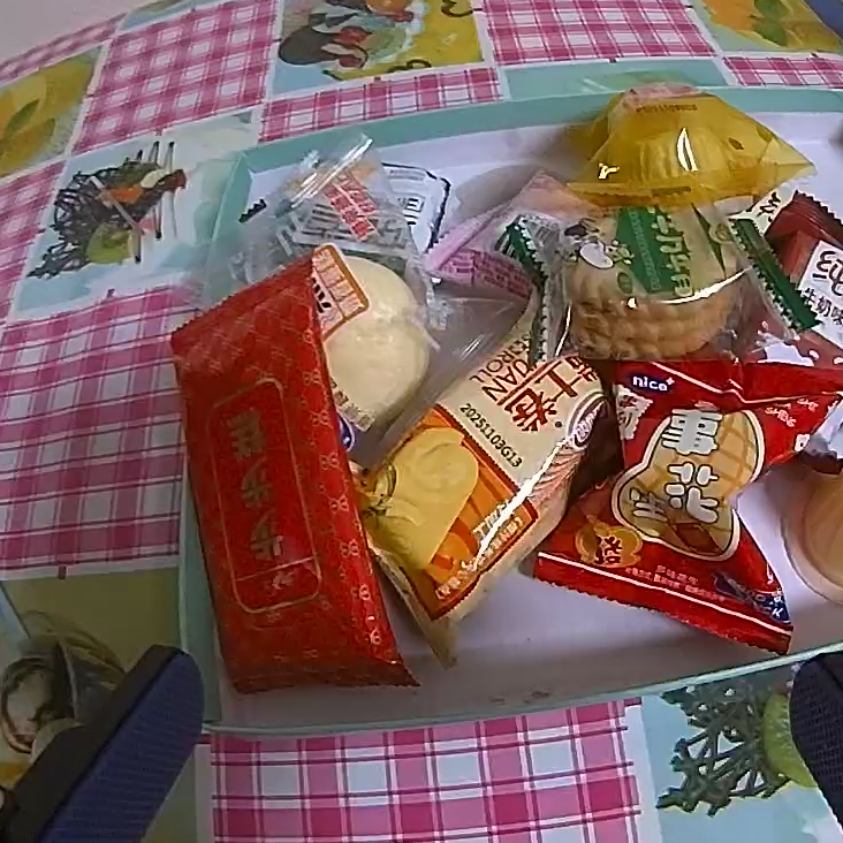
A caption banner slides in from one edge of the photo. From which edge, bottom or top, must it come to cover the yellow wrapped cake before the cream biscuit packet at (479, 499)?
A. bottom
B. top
B.
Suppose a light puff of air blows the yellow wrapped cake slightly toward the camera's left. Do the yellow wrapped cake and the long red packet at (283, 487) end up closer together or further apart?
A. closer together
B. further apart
A.
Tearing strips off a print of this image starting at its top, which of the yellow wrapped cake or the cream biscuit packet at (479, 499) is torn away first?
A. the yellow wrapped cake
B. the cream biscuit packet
A.
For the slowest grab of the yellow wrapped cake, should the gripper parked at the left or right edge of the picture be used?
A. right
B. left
B.
